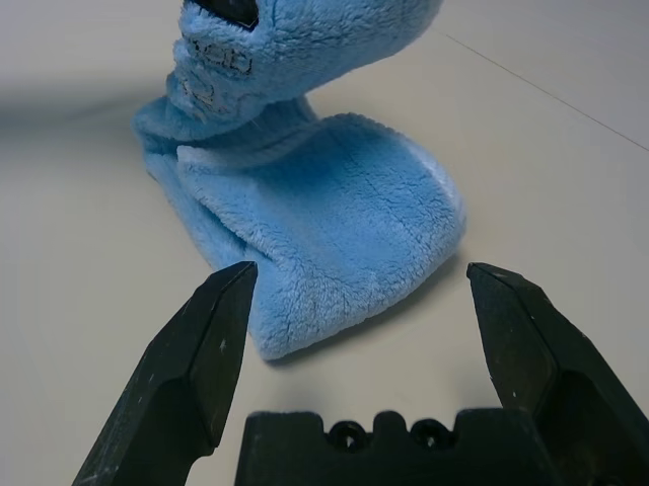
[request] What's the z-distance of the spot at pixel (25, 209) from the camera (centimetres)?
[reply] Approximately 20.3 cm
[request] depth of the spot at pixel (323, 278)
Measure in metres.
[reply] Approximately 0.173 m
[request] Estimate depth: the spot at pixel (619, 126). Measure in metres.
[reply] Approximately 0.370 m
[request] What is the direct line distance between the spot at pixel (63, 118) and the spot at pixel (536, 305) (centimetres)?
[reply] Approximately 28.9 cm
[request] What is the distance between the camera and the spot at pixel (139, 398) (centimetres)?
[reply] Approximately 7.1 cm
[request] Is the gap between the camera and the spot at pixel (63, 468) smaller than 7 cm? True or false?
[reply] False
